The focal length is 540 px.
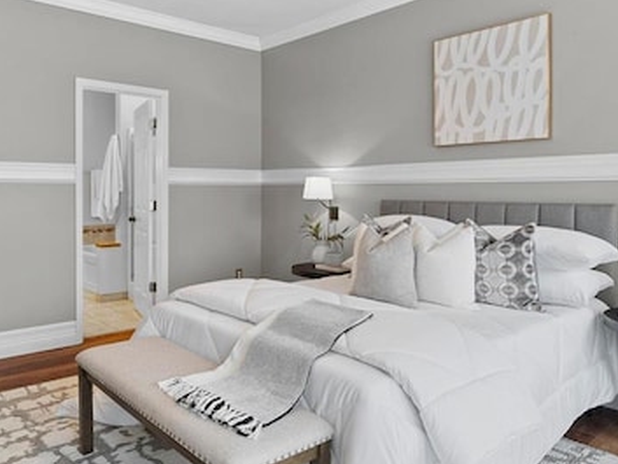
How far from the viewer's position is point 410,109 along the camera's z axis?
410 centimetres

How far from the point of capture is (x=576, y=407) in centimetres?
277

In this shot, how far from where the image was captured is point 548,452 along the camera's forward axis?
8.99ft

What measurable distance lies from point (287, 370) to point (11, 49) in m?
3.21

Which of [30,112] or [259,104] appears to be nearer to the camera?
[30,112]

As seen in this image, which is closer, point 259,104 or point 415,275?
point 415,275

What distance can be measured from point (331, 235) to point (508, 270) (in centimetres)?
192

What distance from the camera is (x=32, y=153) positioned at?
3783 millimetres

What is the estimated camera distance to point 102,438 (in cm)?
260

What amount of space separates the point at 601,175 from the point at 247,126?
312cm

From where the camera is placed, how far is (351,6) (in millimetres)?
4332

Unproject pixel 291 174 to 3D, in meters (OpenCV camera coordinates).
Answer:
(-0.18, -0.56, 5.07)

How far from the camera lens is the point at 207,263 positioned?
16.5ft

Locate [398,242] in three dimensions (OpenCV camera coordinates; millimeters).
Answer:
(450, 47, 2879)

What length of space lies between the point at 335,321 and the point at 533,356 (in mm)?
930

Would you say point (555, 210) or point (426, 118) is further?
point (426, 118)

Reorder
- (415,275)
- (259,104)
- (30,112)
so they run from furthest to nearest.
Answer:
(259,104)
(30,112)
(415,275)

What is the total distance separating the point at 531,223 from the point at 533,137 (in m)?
0.54

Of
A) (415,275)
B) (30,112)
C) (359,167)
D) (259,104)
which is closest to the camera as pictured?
(415,275)

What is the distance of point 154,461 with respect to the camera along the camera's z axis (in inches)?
95.2

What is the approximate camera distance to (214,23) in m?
4.70

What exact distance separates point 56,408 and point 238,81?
3413 mm

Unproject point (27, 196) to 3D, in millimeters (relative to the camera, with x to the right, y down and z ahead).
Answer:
(-2120, -262, 3788)
